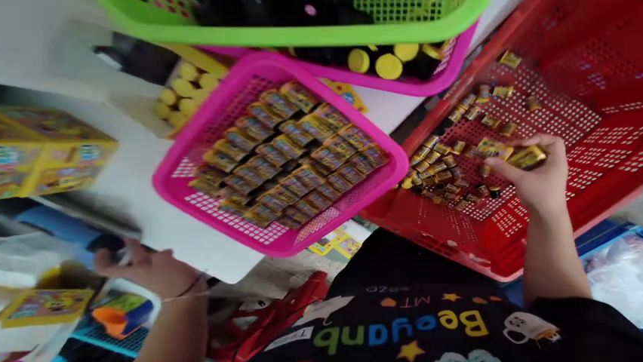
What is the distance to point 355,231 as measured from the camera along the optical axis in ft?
3.341

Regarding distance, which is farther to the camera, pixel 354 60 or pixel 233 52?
pixel 233 52

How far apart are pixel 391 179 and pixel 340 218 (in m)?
0.127

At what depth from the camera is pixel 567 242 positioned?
0.211m

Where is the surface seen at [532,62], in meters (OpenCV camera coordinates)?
(0.474, -0.377, 0.476)

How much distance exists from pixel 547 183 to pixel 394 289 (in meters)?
0.259

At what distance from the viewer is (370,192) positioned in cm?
37.9

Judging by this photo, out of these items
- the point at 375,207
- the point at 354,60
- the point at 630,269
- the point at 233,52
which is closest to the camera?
the point at 354,60

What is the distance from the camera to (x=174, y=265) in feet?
1.503

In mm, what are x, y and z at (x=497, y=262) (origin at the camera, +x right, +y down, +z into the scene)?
(391, 249, 436)

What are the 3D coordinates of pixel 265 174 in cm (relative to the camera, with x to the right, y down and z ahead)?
(-8.2, -1.0, 45.8)

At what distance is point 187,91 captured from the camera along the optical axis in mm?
476

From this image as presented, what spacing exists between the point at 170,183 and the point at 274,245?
0.203m

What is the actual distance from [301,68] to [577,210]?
1.849ft

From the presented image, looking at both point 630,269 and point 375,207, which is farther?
point 630,269

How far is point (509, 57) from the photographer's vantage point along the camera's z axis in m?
0.481

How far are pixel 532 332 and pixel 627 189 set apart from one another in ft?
1.317

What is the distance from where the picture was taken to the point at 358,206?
385 millimetres

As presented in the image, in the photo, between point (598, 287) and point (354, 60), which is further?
point (598, 287)

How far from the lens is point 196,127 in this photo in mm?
429

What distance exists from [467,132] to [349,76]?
42.4 centimetres

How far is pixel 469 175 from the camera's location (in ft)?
1.971

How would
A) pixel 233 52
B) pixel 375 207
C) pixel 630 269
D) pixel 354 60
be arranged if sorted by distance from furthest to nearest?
pixel 630 269 → pixel 375 207 → pixel 233 52 → pixel 354 60
